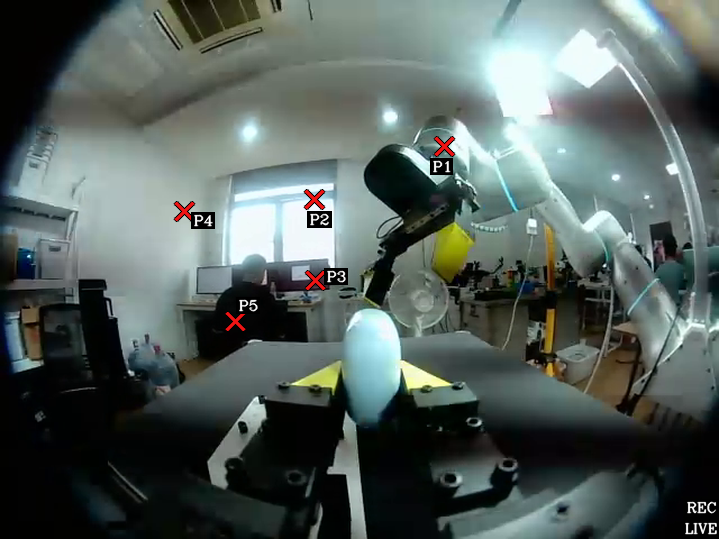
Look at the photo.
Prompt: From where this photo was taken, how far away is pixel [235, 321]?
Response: roughly 1.5 m

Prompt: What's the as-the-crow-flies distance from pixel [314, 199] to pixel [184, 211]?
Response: roughly 1.7 m

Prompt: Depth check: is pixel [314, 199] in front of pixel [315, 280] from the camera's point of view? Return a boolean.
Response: false

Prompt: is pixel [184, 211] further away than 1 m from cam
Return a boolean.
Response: true

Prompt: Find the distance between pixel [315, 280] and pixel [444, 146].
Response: roughly 2.3 m

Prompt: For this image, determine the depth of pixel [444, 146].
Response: roughly 0.3 m

